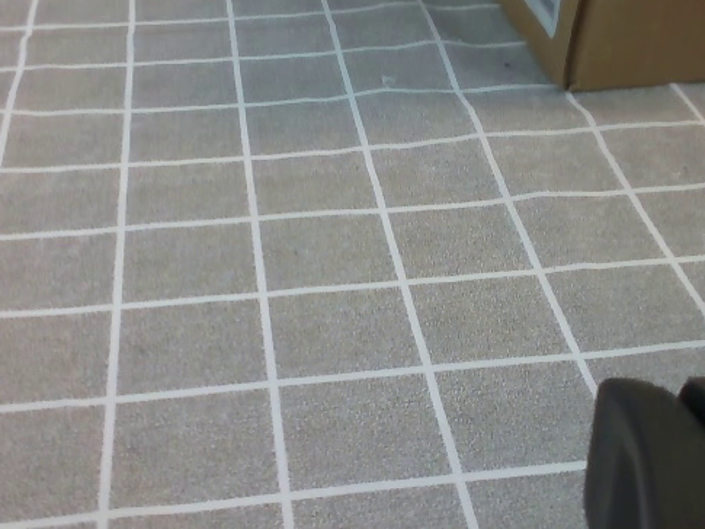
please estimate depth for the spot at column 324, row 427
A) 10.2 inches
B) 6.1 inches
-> A)
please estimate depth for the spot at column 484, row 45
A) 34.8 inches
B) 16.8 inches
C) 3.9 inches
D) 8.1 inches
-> B)
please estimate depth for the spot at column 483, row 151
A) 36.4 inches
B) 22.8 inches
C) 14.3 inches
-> C)
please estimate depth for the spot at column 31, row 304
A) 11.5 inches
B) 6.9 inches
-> A)
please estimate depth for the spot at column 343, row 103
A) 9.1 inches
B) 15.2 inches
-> B)
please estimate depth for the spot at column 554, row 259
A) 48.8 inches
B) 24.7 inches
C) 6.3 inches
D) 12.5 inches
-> D)
